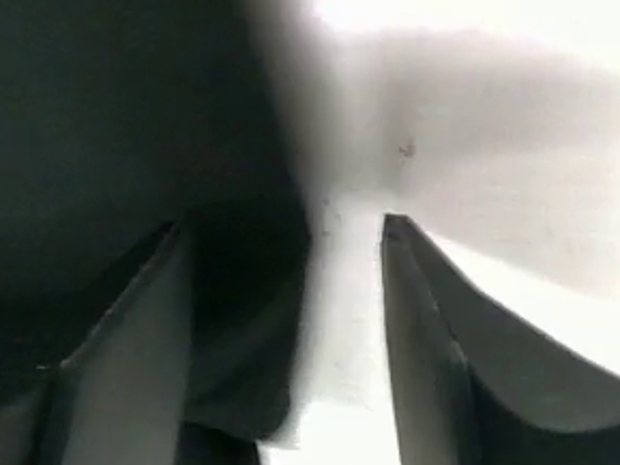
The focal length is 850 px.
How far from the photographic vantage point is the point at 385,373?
0.183m

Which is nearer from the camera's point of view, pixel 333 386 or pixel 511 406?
pixel 511 406

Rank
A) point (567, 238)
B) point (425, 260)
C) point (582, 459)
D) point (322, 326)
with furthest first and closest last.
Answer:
point (322, 326) > point (567, 238) > point (425, 260) > point (582, 459)

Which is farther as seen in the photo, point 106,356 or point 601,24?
point 601,24

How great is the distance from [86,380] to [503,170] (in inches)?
3.28

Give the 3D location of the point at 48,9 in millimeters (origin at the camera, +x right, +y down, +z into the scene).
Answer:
(-47, -40, 149)

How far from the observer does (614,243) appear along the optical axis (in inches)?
5.48

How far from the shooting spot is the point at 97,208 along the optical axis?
167 mm

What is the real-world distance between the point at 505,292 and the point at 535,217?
18 millimetres

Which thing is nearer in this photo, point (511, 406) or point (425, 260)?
point (511, 406)

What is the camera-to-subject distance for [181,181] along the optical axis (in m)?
0.161

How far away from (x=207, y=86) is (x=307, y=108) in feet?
0.062

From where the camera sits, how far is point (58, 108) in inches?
6.23

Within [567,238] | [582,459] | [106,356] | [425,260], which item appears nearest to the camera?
[582,459]

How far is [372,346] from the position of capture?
0.181 metres

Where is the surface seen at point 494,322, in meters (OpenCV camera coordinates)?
(0.021, 0.010, 0.097)

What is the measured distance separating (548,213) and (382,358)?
5.4 cm

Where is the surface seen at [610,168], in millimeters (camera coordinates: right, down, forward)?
(47, -10, 132)

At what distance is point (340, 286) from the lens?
17.6cm

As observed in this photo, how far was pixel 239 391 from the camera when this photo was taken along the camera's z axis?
7.12 inches

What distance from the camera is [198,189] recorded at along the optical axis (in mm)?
161

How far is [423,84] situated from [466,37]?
0.012 meters

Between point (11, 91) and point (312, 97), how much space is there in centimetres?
5.7
